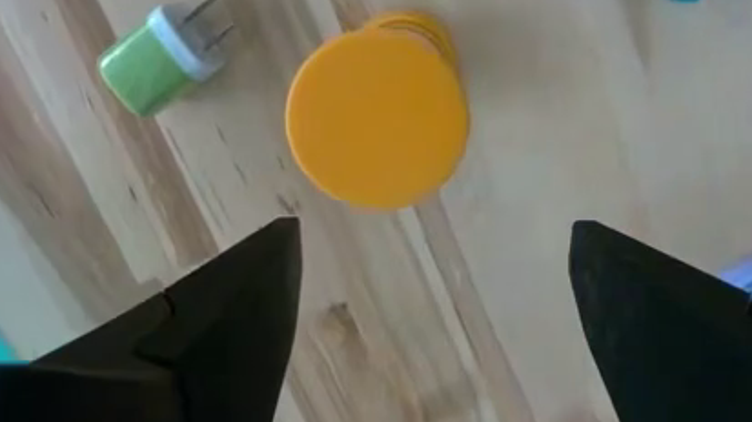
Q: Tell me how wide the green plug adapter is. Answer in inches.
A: 1.1 inches
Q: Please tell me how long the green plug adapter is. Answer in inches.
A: 2.0 inches
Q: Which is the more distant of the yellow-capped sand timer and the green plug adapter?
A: The green plug adapter
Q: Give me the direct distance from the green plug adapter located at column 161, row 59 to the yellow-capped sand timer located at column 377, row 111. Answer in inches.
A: 4.3 inches
